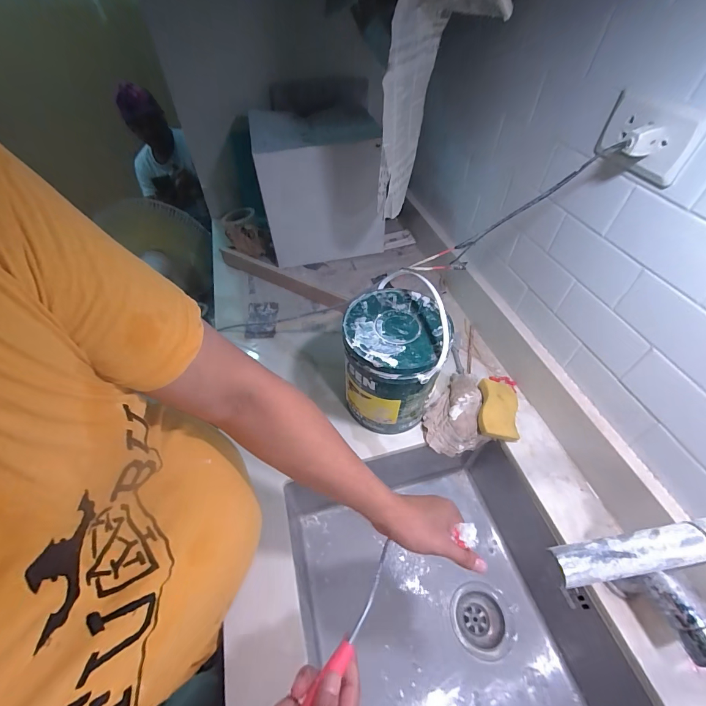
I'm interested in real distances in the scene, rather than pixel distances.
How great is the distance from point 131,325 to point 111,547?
0.156m

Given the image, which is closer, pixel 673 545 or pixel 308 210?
pixel 673 545

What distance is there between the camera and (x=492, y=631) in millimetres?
655

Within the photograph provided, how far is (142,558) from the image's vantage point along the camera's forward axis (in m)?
0.246

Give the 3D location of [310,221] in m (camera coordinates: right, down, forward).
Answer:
(-0.116, -0.357, 0.923)

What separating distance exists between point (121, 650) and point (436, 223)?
3.352ft

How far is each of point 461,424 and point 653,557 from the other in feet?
1.243

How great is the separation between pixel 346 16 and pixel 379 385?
0.805 m

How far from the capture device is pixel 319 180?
801 mm

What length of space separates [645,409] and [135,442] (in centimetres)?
61.9

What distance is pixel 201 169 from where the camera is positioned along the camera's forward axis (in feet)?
3.798

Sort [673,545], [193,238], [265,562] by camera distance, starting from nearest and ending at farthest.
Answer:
[673,545], [265,562], [193,238]

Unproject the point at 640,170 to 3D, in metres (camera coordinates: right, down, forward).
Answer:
(0.355, -0.226, 0.419)

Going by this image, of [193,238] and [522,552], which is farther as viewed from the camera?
[193,238]

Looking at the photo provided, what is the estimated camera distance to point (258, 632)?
453 millimetres

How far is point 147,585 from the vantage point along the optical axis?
0.232 metres

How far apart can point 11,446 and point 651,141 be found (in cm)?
62.6

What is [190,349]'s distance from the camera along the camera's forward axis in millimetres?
273

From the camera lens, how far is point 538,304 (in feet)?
2.093

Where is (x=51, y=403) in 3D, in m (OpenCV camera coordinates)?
(-0.165, 0.028, 0.186)

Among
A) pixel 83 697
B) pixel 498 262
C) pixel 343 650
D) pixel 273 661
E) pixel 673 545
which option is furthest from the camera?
pixel 498 262

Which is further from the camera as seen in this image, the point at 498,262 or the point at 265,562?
the point at 498,262

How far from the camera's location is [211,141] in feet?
3.618
